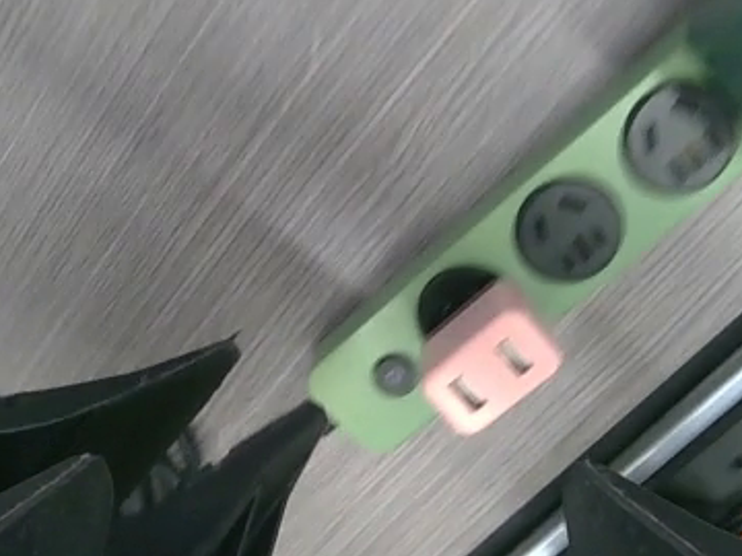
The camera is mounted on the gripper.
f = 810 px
To put the plug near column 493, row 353 on the opposite side of the light green socket in the camera's view, should it be moved right or left? Answer: left
Asked which side of the plug the light green socket is on, which answer would be a lie, left or right? Answer: right
